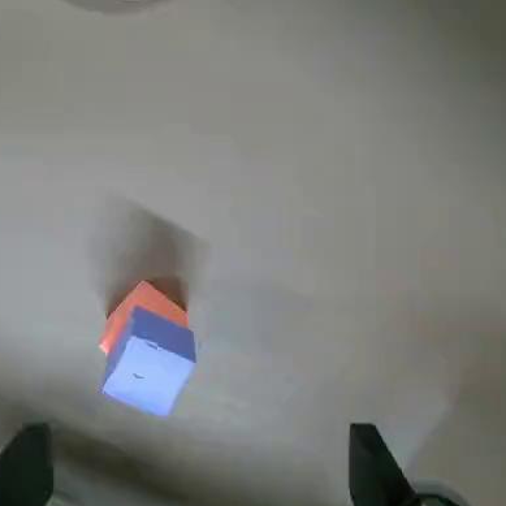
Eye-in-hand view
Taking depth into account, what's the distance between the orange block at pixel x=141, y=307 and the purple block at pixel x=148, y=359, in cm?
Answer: 6.3 cm
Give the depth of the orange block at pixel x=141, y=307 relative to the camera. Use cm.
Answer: 45.8 cm
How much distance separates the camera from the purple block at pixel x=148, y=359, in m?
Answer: 0.409 m
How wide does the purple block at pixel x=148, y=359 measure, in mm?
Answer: 66 mm
